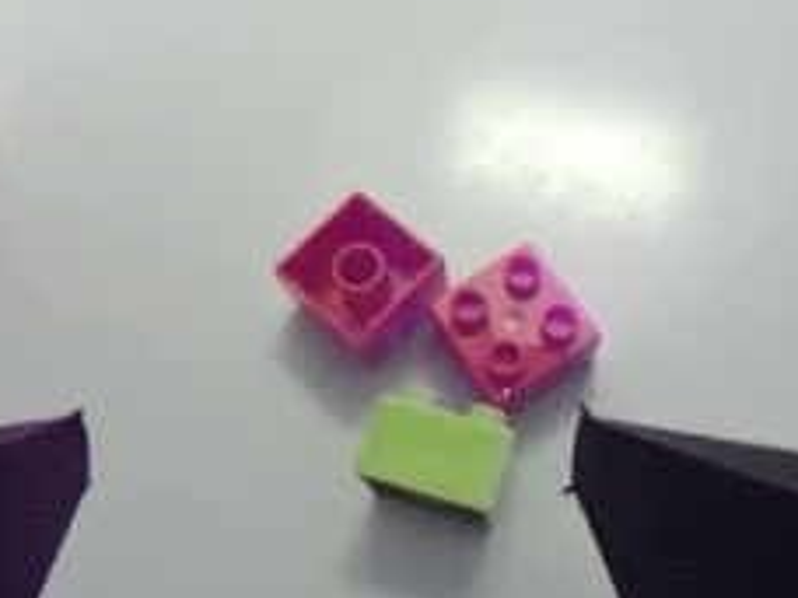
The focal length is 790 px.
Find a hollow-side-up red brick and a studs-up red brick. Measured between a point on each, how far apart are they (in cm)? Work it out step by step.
Hollow-side-up red brick: pixel (358, 274), depth ≈ 20.9 cm
Studs-up red brick: pixel (512, 323), depth ≈ 19.0 cm
Difference across the image ≈ 3.9 cm
Depth difference = 20.9 − 19.0 = 1.9 cm
Total distance = √(difference across the image² + depth difference²) = √(3.9² + 1.9²) = 4.3 cm
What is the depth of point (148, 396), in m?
0.221
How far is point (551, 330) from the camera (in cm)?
18.4
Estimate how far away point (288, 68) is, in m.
0.267
